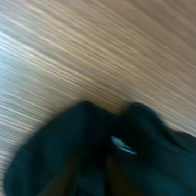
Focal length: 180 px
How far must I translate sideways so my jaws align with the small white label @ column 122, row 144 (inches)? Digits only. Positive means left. -0.9
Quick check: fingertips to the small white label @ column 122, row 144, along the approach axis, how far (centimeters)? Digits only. 3.9
